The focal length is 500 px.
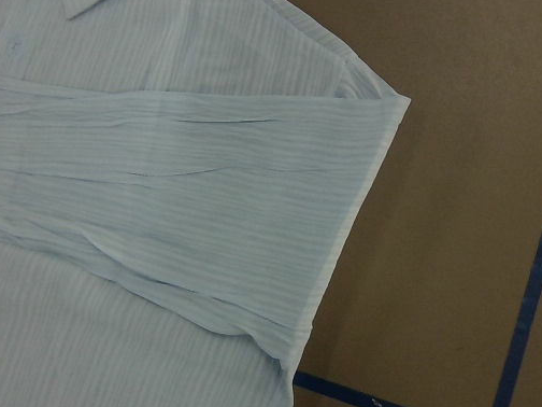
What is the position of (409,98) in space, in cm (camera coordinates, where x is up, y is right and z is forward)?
(7.1, 9.4, 33.1)

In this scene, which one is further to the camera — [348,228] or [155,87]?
[155,87]

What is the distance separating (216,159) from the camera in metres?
0.35

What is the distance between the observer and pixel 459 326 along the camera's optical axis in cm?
32.5

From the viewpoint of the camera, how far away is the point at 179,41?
1.182 feet

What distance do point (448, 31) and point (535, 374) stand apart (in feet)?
0.78

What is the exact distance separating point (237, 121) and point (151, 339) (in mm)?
160

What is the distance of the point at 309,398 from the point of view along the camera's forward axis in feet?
1.09

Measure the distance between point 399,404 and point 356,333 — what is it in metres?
0.05

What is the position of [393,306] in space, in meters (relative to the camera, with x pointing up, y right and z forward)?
(-0.069, 0.082, 0.331)

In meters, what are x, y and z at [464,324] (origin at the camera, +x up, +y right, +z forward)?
(-0.080, 0.127, 0.325)

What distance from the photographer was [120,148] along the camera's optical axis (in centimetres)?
35.9

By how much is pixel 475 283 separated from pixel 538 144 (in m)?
0.10

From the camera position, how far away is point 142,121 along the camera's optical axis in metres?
0.36

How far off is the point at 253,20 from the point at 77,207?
182 millimetres

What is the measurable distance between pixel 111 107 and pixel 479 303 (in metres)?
0.29

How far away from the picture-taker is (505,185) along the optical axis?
0.33 metres

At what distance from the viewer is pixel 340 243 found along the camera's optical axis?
327mm

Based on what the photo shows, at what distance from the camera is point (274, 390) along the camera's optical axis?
1.090ft

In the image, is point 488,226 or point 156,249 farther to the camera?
point 156,249
